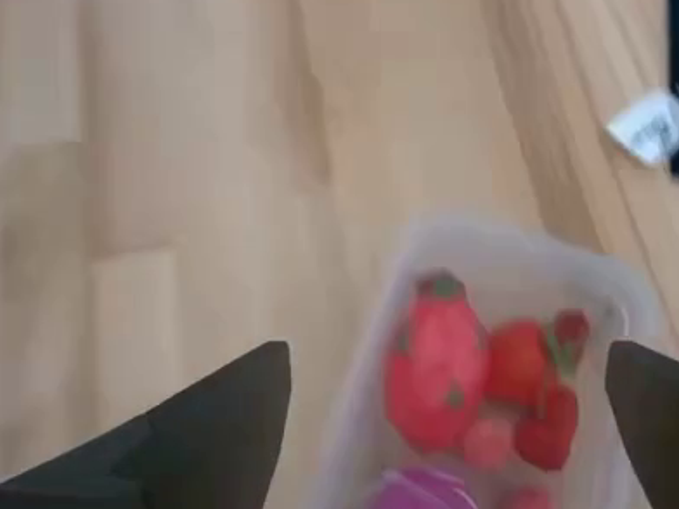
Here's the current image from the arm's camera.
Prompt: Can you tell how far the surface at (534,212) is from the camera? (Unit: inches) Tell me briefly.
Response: From the lens, the surface at (534,212) is about 12.0 in away.

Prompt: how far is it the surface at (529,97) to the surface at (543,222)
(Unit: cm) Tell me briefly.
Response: The 3D distance between the surface at (529,97) and the surface at (543,222) comes to 8.1 cm.

